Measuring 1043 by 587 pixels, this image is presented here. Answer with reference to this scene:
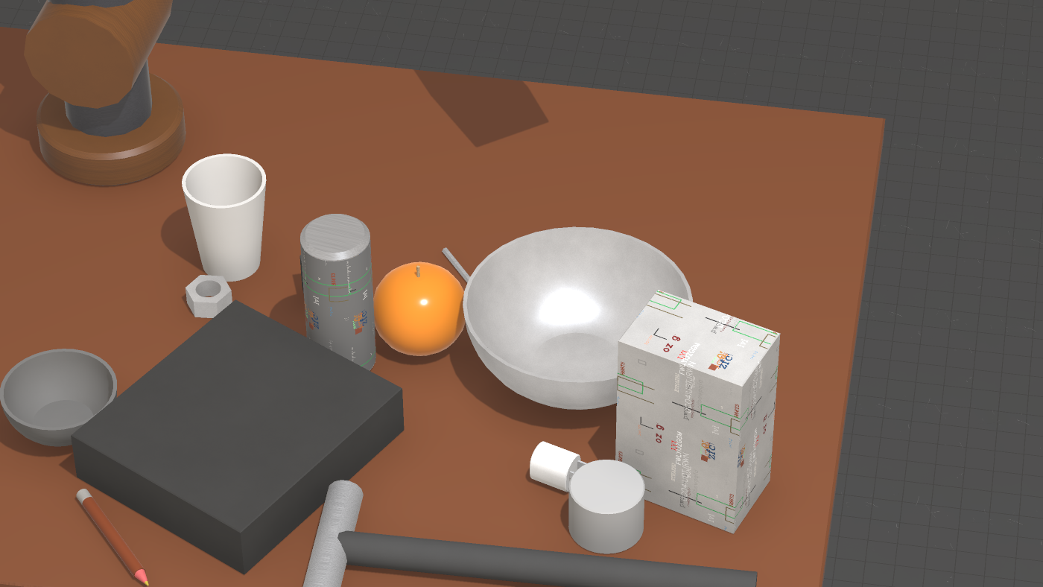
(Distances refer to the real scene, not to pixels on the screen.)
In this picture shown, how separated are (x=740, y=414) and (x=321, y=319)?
35.5cm

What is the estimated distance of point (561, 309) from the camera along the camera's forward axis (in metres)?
2.489

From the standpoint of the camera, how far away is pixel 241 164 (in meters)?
2.516

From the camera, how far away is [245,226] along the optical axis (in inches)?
98.07

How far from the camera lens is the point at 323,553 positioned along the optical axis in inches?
89.62

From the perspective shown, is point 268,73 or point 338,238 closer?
point 338,238

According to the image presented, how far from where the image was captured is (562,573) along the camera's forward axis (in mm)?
2269

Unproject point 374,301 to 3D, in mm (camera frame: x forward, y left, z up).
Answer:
(2446, 115, -6)

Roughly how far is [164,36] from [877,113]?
896 millimetres

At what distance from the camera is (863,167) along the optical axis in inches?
103.78

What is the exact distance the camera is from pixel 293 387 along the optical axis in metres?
2.376

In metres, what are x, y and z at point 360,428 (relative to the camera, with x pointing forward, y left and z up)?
(2.349, 0.120, -0.101)

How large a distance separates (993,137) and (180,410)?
1.674 m

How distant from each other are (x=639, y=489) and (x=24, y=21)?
187.7 centimetres

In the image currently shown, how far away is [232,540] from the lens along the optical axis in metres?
2.279

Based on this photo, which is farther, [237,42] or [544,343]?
[237,42]

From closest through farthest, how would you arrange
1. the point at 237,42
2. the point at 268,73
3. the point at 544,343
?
the point at 544,343
the point at 268,73
the point at 237,42

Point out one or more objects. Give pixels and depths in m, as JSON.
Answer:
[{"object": "pen", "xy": [112, 535], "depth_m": 2.313}, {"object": "cylinder", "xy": [606, 506], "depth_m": 2.285}]
